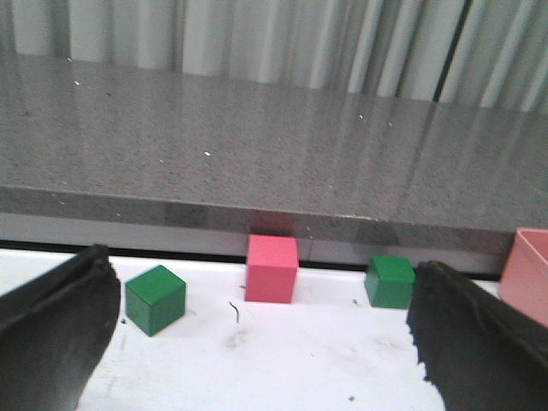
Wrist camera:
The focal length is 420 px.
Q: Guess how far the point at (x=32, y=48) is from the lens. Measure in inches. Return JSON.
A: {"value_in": 40.7}
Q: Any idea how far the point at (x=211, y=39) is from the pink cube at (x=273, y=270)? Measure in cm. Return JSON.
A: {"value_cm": 73.3}
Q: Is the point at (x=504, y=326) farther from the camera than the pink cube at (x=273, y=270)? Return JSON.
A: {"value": false}
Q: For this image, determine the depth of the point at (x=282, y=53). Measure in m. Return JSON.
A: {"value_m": 1.078}
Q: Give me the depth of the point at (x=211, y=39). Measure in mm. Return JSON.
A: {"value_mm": 1040}
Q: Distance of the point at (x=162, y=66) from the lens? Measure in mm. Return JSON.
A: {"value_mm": 1085}
